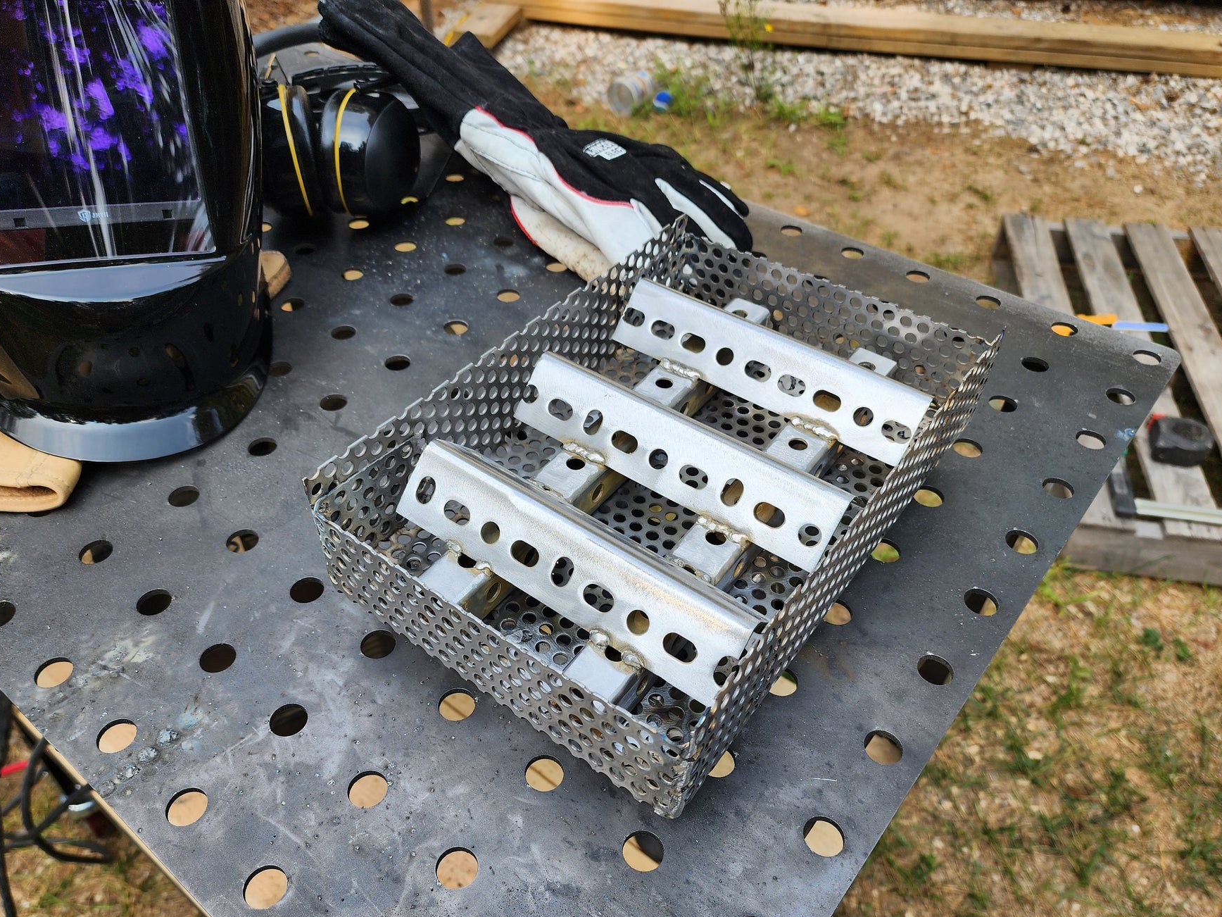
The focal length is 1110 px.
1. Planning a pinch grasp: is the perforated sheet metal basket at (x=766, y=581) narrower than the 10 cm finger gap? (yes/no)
No
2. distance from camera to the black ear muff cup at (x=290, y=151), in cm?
~91.4 cm
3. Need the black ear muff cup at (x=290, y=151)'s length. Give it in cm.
~10.9 cm
